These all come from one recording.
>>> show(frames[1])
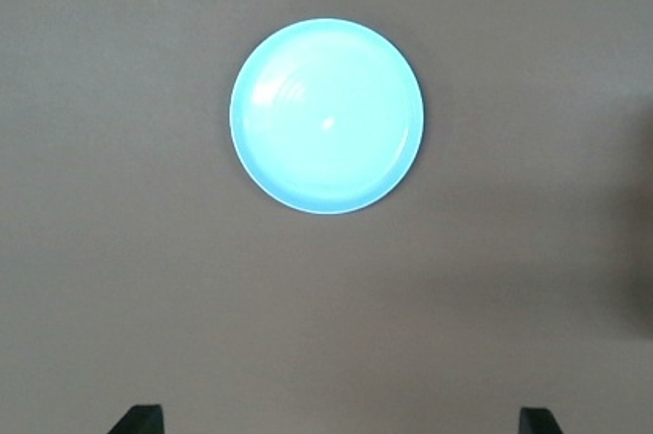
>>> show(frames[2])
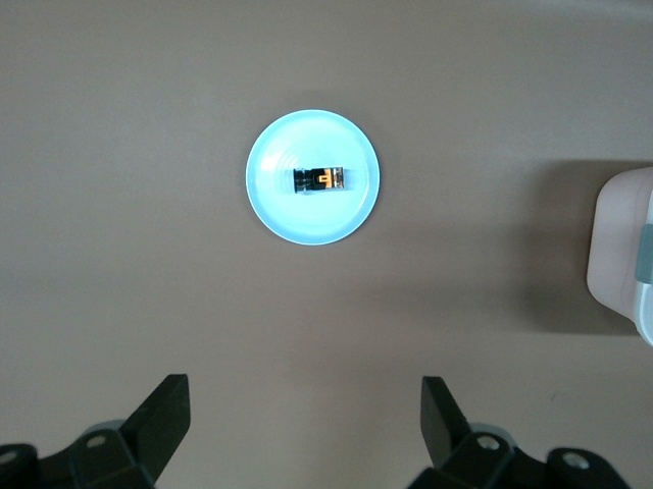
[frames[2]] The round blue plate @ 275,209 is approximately 19 cm in width.
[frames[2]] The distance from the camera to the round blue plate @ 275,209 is 57 cm.
